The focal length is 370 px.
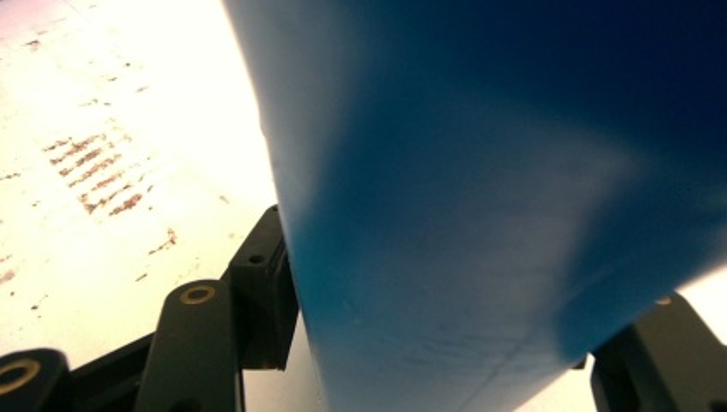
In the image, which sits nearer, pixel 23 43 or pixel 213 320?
pixel 213 320

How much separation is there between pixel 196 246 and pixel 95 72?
165mm

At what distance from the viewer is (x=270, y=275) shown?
0.076 m

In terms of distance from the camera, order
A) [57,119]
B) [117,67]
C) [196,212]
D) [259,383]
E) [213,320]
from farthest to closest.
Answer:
[117,67]
[57,119]
[196,212]
[259,383]
[213,320]

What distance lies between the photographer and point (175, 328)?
0.198ft

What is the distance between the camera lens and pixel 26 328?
0.491 ft

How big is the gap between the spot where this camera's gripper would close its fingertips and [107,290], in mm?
133

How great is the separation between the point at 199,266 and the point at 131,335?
0.037m

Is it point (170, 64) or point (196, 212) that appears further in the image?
point (170, 64)

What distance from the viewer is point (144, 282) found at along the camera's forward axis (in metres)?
0.164

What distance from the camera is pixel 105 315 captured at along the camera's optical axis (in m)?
0.155

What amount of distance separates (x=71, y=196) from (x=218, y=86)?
0.108 meters

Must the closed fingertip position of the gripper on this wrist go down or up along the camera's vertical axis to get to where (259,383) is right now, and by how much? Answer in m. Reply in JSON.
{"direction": "down", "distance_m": 0.062}

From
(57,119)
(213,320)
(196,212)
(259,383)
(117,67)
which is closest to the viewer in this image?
(213,320)

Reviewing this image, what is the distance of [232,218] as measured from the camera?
0.186 metres

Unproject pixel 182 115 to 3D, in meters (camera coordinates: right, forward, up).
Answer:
(-0.111, 0.227, 0.055)

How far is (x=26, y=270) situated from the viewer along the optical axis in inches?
6.46

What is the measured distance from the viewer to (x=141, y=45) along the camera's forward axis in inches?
10.61

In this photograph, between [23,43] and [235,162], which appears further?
[23,43]

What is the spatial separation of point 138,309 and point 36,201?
88mm

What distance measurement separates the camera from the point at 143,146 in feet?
0.693

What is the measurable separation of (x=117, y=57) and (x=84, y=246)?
0.157 meters

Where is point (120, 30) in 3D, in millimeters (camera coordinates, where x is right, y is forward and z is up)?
(-183, 280, 133)

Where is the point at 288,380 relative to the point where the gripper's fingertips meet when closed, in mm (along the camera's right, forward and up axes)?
(-37, 31, -61)

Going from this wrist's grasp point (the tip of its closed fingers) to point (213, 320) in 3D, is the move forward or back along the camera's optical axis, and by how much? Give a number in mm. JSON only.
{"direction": "back", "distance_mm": 50}

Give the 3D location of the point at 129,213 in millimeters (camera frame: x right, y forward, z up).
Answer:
(-116, 184, -4)
